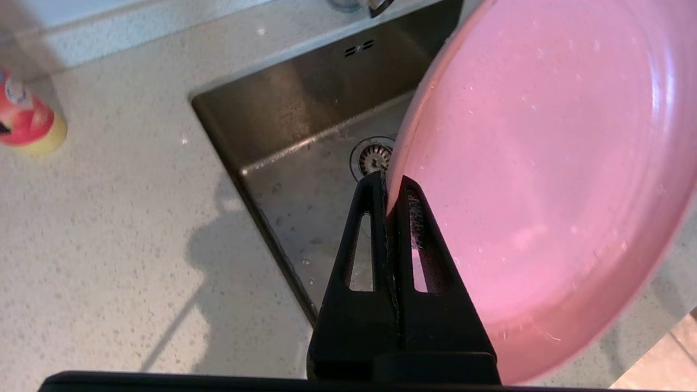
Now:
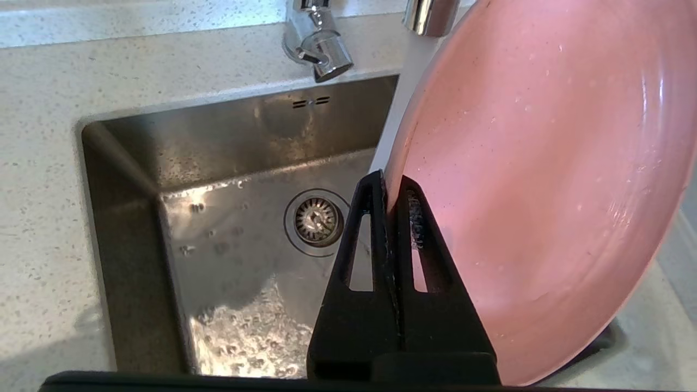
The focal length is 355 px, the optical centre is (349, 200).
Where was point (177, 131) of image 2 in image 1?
[258, 95]
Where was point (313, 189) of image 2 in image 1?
[370, 138]
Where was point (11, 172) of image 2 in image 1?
[155, 140]
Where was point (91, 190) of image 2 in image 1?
[216, 143]
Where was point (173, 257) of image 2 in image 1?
[268, 217]
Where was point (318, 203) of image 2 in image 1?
[375, 149]
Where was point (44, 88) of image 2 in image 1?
[155, 74]
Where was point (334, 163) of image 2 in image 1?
[382, 111]
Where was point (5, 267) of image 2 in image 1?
[177, 208]
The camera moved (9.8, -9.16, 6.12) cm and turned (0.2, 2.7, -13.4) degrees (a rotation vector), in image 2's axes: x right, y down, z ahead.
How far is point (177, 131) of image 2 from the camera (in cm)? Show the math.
Same point in image 1: (258, 95)
Lens distortion: small
Without the rotation = (258, 95) rotated by (-0.2, -2.7, 13.4) degrees = (267, 75)
Shift in x = 267 - 177 = 90 px
Pixels from centre = 267 - 349 = -82 px
Depth = (focal length * move right - pixels from centre * move ahead) / shift = (355 * 9.8 - (-82) * 6.12) / 90 = (3479 - (-501.84)) / 90 = 3980.84 / 90 = 44.2 cm
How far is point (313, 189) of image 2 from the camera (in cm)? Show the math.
Same point in image 1: (370, 138)
Lens distortion: small
Without the rotation = (370, 138) rotated by (-0.2, -2.7, 13.4) degrees = (367, 144)
Shift in x = 367 - 313 = 54 px
Pixels from centre = 367 - 349 = 18 px
Depth = (focal length * move right - pixels from centre * move ahead) / shift = (355 * 9.8 - 18 * 6.12) / 54 = (3479 - 110.16) / 54 = 3368.84 / 54 = 62.4 cm
